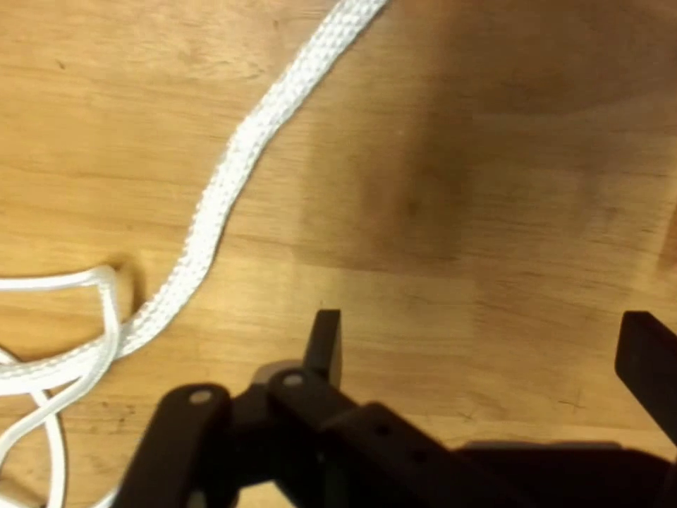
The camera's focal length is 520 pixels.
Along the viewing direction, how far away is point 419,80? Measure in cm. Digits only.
21.5
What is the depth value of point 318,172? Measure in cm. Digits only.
22.9
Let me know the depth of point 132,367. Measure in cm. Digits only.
26.1
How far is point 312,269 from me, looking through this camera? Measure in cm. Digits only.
24.3
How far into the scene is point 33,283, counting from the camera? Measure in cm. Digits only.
24.7
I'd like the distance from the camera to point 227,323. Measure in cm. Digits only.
25.2
